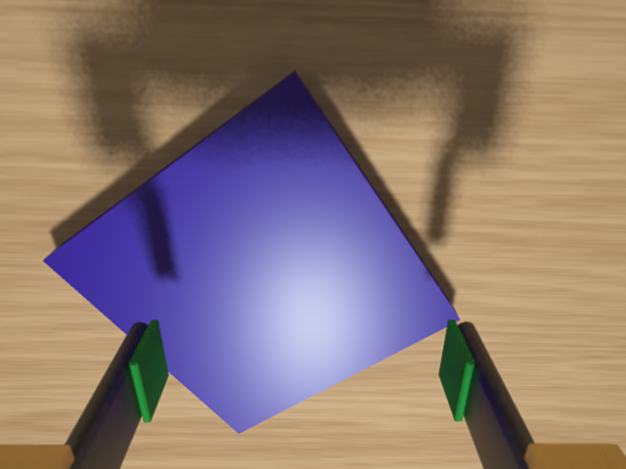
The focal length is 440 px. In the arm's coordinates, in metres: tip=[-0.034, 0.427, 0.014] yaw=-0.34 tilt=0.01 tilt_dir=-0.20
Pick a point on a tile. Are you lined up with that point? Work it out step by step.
Tile: pixel (259, 263)
Spot straight below the gripper: (303, 299)
Offset right in the picture ≈ -0.013 m
Offset up in the picture ≈ 0.012 m
Picture right, in the arm's axes = (cos(yaw), sin(yaw)) = (cos(-0.34), sin(-0.34)) = (0.943, -0.333)
Picture up, in the arm's axes = (-sin(yaw), cos(yaw)) = (0.333, 0.943)
Move = offset right × picture right + offset up × picture up = -0.013 × (0.943, -0.333) + 0.012 × (0.333, 0.943) = (-0.008, 0.016) m
New position = tip + move = (-0.034, 0.427) + (-0.008, 0.016) = (-0.042, 0.443) m
Length of the move = √((-0.008)² + 0.016²) = 0.018 m
Lined up (within 0.02 m)? 0.018 < 0.02, so yes
